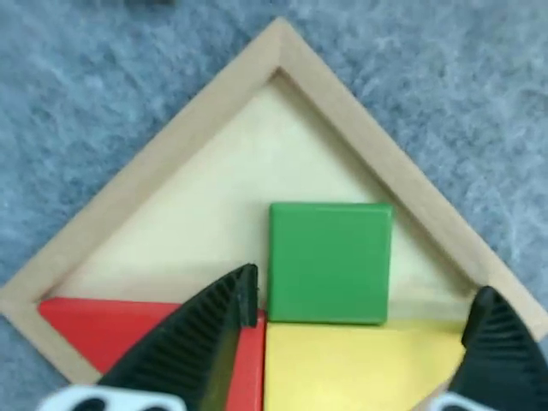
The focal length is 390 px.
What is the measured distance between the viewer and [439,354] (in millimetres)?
116

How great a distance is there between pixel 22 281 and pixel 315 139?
97 millimetres

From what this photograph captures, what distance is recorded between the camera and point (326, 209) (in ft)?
0.36

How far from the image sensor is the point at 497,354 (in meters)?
0.09

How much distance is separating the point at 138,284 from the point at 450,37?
12.0cm

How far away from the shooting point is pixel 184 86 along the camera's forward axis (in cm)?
11.6

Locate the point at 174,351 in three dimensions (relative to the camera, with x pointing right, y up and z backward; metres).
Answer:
(-0.025, -0.032, -0.086)

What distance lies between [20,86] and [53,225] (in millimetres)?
43

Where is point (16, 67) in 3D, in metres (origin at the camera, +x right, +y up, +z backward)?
(-0.080, 0.042, -0.115)

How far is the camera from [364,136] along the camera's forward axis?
0.357ft

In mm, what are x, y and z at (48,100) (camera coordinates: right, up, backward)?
(-71, 32, -117)

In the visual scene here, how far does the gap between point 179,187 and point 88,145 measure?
0.102ft

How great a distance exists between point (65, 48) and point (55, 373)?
103 mm

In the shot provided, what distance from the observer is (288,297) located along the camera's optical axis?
11.3 cm

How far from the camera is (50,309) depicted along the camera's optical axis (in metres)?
0.12

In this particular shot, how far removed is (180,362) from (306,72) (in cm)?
8.0

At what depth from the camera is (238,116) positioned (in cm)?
11.4

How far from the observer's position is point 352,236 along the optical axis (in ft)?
0.36
